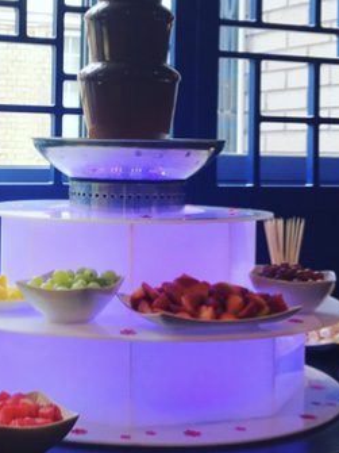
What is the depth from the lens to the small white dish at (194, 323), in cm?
169.8
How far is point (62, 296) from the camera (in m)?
1.721
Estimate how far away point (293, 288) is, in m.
1.941
